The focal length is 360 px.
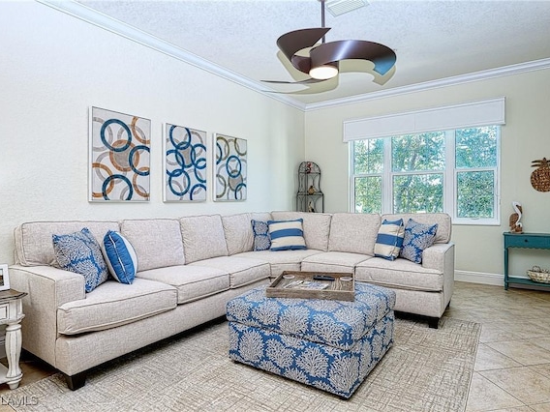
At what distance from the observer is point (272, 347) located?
7.15 feet

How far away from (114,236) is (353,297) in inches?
68.3

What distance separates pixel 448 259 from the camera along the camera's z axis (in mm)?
3292

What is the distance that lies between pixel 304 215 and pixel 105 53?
2766mm

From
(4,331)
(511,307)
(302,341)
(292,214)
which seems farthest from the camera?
(292,214)

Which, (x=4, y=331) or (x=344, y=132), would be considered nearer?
(x=4, y=331)

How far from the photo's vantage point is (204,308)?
2.87 meters

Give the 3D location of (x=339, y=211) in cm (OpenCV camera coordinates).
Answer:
(105, 9, 580)

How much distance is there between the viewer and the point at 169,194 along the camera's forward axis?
3.69 meters

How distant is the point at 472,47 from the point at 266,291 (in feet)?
11.1

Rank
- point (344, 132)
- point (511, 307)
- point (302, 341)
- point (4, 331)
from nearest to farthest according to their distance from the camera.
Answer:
point (302, 341)
point (4, 331)
point (511, 307)
point (344, 132)

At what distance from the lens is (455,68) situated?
14.2 ft

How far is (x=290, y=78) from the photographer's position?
4.61 m

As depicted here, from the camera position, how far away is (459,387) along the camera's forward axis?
207cm

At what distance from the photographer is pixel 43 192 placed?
2.73 metres

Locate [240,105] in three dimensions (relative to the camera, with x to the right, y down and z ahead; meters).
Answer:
(-0.44, -1.29, 4.63)

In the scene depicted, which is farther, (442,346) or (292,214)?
(292,214)

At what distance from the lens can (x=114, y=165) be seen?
3.18 metres

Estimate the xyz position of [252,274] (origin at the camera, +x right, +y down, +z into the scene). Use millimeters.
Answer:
(-210, 634, 3328)

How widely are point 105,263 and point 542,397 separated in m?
2.86

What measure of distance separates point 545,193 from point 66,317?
494cm

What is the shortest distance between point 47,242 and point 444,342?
3.00m

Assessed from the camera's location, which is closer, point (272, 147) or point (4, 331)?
point (4, 331)
